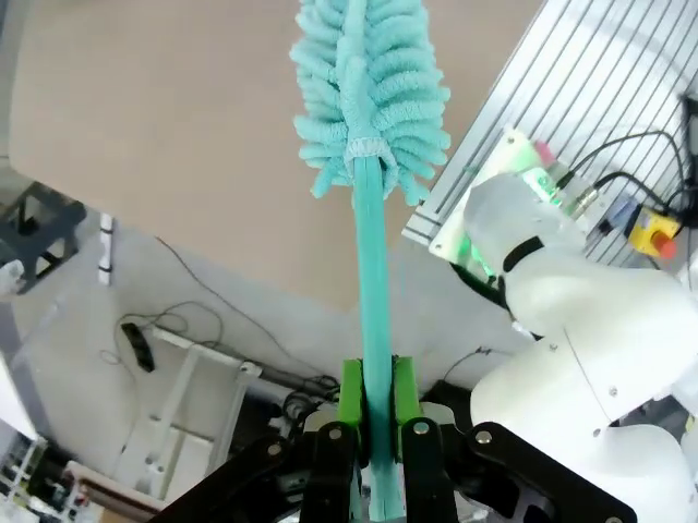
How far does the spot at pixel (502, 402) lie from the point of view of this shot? Approx. 0.327 m
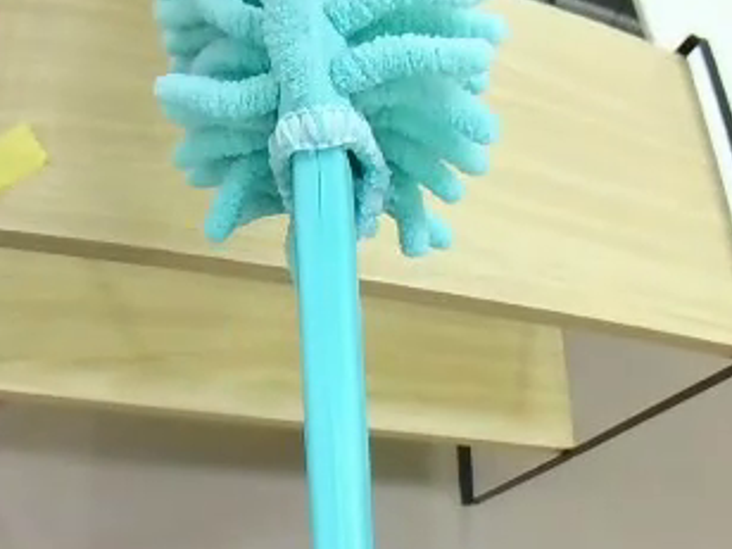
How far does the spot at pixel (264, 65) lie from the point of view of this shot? Approx. 0.143 m
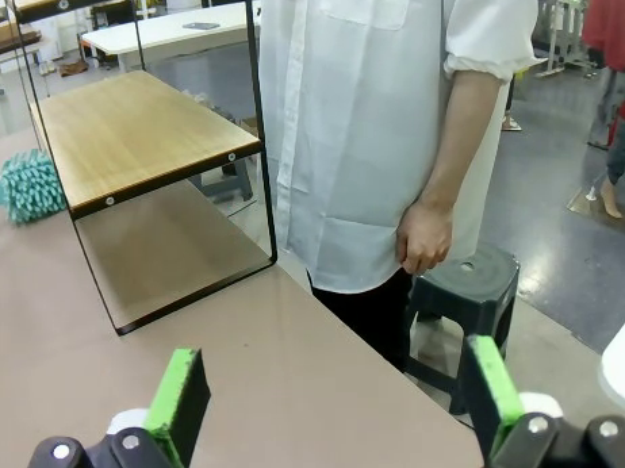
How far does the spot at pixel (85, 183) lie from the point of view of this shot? Approx. 0.438 m
